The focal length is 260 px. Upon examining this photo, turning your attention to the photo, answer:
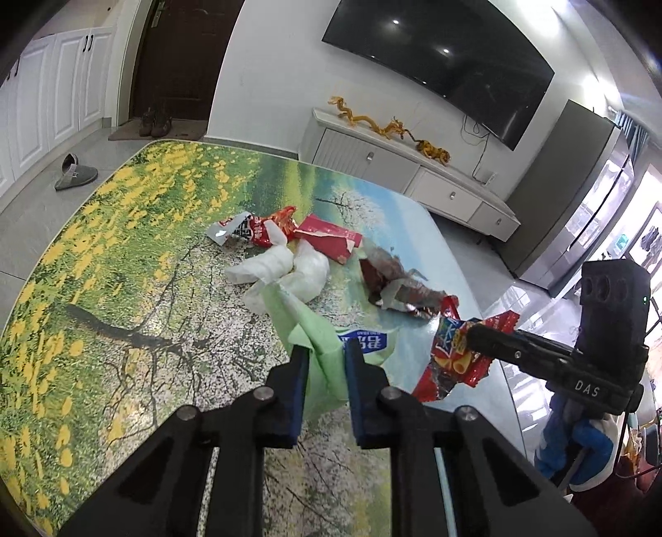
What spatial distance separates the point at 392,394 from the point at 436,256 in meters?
0.360

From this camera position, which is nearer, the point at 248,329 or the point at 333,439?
the point at 333,439

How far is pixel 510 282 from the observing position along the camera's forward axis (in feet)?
5.446

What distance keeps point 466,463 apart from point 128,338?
217 millimetres

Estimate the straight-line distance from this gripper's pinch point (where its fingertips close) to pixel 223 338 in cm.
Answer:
9.8

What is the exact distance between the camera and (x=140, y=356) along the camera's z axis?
5.72 inches

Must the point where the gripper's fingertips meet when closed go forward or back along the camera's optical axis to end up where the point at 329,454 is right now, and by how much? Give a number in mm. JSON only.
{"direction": "forward", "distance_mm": 20}

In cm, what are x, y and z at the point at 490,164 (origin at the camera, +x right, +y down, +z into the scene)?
(129.4, -90.5, 156.1)

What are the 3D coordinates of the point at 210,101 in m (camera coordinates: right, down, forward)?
(-0.943, -1.427, 1.512)

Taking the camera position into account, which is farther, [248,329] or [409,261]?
[409,261]

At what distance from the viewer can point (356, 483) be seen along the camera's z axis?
0.139 metres

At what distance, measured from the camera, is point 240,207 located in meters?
0.298

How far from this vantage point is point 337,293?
0.259 m

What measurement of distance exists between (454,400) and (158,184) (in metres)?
0.448

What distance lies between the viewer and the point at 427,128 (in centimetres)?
135.6

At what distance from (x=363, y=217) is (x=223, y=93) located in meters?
1.362

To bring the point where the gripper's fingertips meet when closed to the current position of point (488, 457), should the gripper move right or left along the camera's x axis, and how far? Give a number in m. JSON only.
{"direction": "right", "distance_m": 0.047}

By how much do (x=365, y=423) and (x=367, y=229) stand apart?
32.1cm

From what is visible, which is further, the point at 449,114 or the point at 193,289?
the point at 449,114

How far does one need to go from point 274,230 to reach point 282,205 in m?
0.115

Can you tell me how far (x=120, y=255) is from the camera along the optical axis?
0.618 ft

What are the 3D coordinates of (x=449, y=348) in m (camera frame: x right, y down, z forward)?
(0.096, 0.056, 0.179)

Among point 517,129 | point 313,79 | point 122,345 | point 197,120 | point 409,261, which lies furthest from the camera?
point 197,120

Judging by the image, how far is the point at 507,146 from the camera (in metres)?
1.375

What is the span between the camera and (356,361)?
98 mm

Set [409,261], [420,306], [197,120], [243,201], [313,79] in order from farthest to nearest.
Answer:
[197,120] > [313,79] > [409,261] > [243,201] > [420,306]

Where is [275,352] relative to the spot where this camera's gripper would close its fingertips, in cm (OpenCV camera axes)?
(-4.1, 2.4, 6.3)
